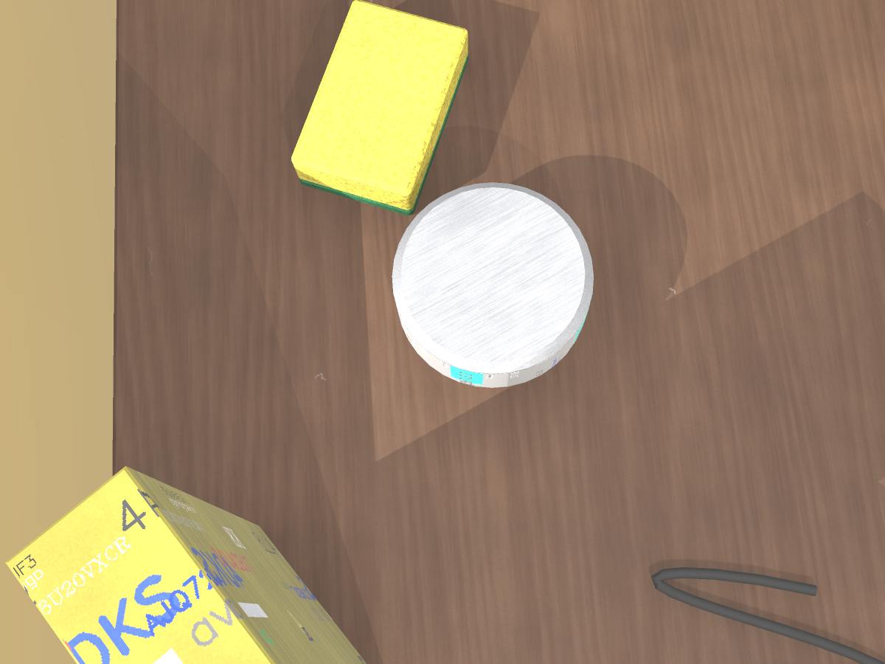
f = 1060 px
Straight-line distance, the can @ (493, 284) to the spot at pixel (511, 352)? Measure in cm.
3.0 centimeters
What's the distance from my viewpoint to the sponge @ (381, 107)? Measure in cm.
47.6 centimeters
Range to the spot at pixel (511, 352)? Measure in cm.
43.5 centimeters
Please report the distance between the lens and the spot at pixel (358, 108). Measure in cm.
47.6 centimeters
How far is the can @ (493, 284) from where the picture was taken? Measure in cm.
44.3 centimeters
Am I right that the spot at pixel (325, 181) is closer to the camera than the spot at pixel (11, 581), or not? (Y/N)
Y
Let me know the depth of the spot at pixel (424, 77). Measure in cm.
47.9 centimeters
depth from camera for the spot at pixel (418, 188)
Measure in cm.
48.1 centimeters
